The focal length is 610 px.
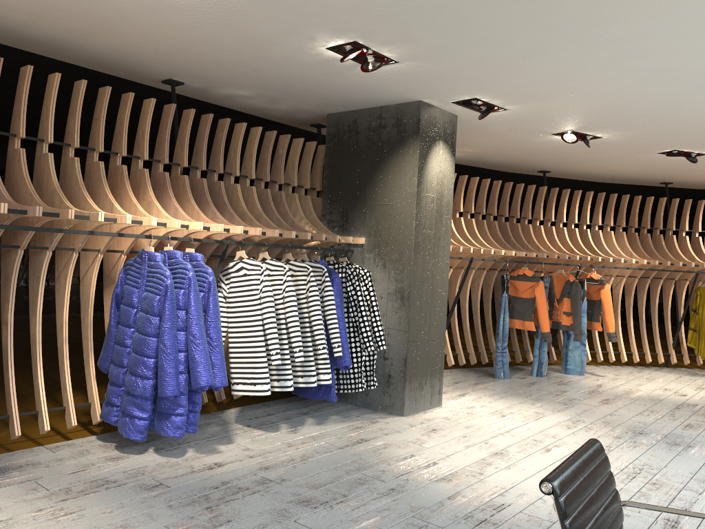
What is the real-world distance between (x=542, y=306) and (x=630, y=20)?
4.50 m

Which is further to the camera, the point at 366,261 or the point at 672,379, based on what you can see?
the point at 672,379

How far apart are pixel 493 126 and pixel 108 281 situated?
3.94 metres

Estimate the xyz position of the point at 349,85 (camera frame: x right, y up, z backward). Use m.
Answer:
(-0.03, 1.39, -5.03)

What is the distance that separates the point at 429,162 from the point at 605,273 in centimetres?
476

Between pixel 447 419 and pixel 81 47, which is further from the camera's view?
pixel 447 419

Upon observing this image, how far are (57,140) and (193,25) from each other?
6445mm

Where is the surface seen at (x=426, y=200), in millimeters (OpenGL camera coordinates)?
(665, 484, -5482)

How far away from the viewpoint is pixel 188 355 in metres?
4.16

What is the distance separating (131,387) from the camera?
3966 millimetres

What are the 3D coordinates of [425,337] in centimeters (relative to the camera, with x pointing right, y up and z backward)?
(67, -76, -556)

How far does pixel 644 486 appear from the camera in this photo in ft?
12.9

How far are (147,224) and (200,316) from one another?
2.28 feet

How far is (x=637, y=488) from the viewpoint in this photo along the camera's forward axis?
387 cm

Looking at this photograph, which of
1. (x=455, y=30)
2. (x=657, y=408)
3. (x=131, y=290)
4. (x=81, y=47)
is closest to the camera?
(x=455, y=30)

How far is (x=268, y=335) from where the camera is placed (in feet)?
14.5

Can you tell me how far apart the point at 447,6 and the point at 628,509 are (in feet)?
9.97

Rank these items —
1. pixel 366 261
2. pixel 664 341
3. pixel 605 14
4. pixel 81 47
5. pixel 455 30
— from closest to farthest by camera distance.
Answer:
pixel 605 14 → pixel 455 30 → pixel 81 47 → pixel 366 261 → pixel 664 341

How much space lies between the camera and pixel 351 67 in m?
4.54

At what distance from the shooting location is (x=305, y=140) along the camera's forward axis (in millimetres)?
8234

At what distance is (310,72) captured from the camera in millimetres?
4730

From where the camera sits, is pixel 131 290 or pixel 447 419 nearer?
pixel 131 290

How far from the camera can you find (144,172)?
4.73 metres
